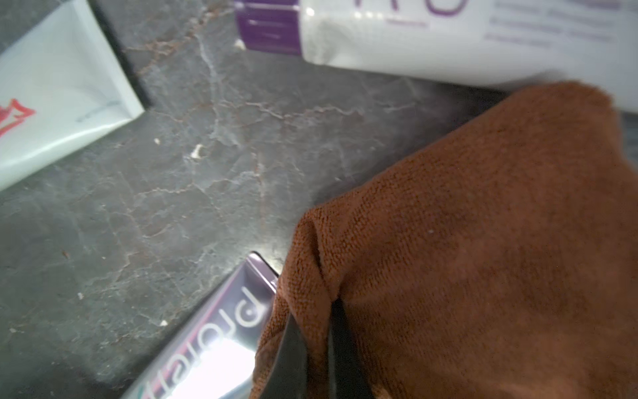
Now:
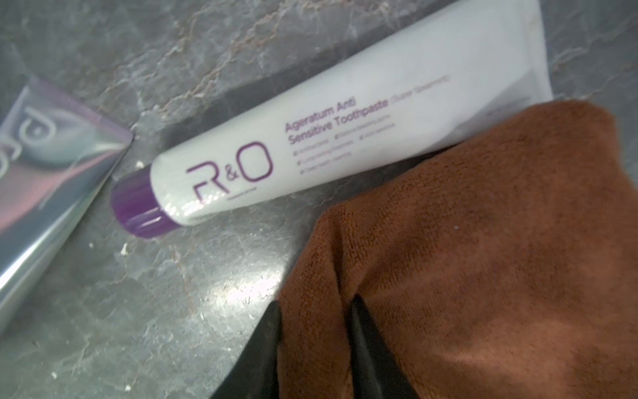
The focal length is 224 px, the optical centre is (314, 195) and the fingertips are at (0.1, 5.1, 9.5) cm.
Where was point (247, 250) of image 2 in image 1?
[348, 171]
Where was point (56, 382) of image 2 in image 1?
[81, 304]
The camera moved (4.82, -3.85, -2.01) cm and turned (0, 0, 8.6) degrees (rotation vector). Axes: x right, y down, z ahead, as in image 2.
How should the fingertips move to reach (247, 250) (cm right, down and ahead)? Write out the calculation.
In image 1: (348, 171)
Lens distortion: small
With the camera's turn undone = (348, 171) rotated by (0, 0, -8.6) degrees = (344, 166)
Parallax in x = 344 - 247 = 97 px
Pixels from centre = 344 - 314 = 30 px
Depth = (focal length · move right - pixels from centre · move ahead) / parallax = (224 · 4.82 - 30 · (-2.01)) / 97 = (1079.68 - (-60.3)) / 97 = 1139.98 / 97 = 11.8 cm
Right of the camera ≈ -3.5 cm
Down from the camera ≈ 2.7 cm
Offset = (right, down, depth) - fingertips = (-3.5, 2.7, 11.8) - (0.1, 5.1, 9.5) = (-3.6, -2.4, 2.3) cm
Would closing now pinch that exact spot? no
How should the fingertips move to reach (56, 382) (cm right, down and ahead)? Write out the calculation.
In image 1: (81, 304)
Lens distortion: small
With the camera's turn undone = (81, 304) rotated by (0, 0, -8.6) degrees = (100, 338)
Parallax in x = 100 - 56 = 44 px
Pixels from centre = 100 - 314 = -214 px
Depth = (focal length · move right - pixels from centre · move ahead) / parallax = (224 · 4.82 - (-214) · (-2.01)) / 44 = (1079.68 - 430.14) / 44 = 649.54 / 44 = 14.8 cm
Right of the camera ≈ -17.1 cm
Down from the camera ≈ 11.6 cm
Offset = (right, down, depth) - fingertips = (-17.1, 11.6, 14.8) - (0.1, 5.1, 9.5) = (-17.2, 6.5, 5.3) cm
Would closing now pinch that exact spot? no
